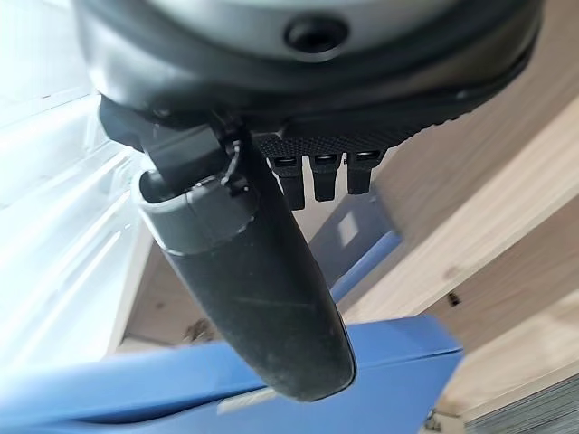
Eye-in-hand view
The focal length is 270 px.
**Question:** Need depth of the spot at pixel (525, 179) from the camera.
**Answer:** 11.8 inches

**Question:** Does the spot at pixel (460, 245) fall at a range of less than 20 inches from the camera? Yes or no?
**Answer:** Yes

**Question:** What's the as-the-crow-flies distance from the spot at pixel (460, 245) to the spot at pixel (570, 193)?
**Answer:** 4.6 inches

